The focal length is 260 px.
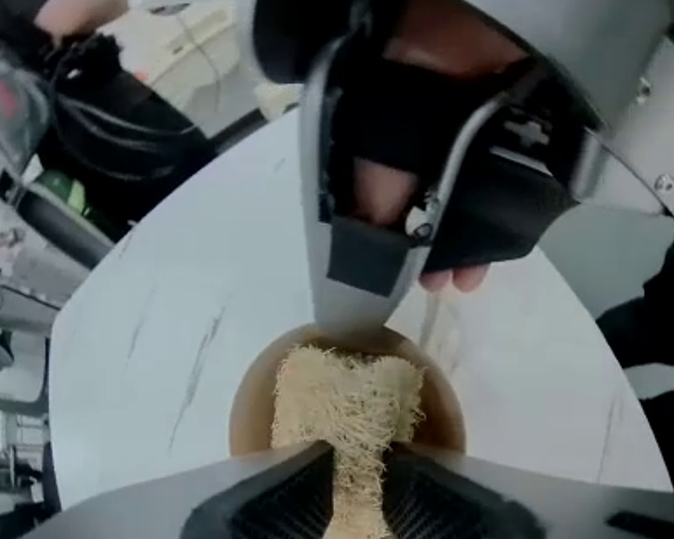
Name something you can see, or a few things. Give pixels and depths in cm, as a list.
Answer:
- scrubber (343, 402): 9.4 cm
- bowl (250, 395): 12.1 cm

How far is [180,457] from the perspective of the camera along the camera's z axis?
0.175 metres

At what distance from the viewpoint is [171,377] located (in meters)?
0.213

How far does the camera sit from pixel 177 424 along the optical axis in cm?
19.0

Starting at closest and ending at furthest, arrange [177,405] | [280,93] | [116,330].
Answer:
[177,405], [116,330], [280,93]

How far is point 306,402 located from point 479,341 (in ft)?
0.421

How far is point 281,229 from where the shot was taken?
0.786ft

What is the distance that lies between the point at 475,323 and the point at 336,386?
12.2 centimetres

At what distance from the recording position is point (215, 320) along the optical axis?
0.222 metres

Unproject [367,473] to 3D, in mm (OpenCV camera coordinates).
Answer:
(11, 80, 84)

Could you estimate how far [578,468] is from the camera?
0.101 metres

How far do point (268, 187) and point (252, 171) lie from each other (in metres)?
0.044

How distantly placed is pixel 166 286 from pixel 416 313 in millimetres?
261

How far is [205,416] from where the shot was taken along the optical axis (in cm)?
18.5

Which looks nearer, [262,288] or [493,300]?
[493,300]

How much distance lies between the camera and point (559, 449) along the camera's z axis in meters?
0.112

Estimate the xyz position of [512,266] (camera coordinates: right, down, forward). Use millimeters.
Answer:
(131, -6, 175)

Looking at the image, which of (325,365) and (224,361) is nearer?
(325,365)
